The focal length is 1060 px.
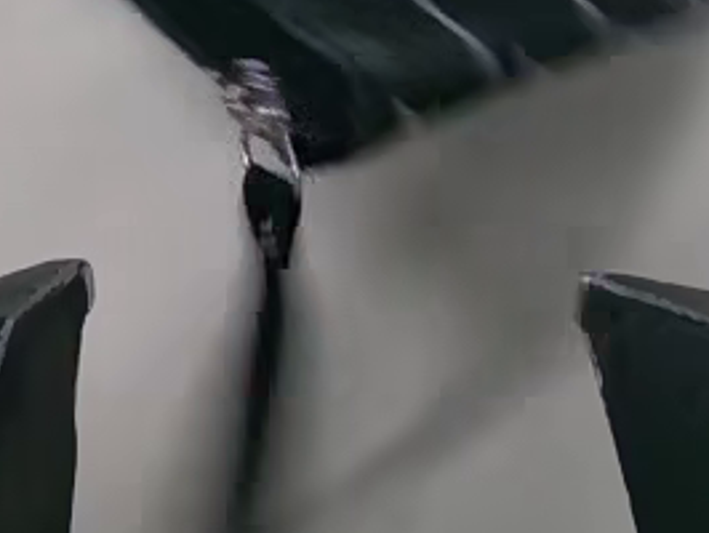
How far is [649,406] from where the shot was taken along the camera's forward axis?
3.69 inches

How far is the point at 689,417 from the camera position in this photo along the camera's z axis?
0.280 feet

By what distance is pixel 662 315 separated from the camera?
0.091 metres

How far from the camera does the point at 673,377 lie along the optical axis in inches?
3.47

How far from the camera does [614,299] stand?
0.329 feet

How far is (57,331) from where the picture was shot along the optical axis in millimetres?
86

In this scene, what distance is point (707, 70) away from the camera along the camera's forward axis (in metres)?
0.217

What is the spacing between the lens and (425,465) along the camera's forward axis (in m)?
0.158
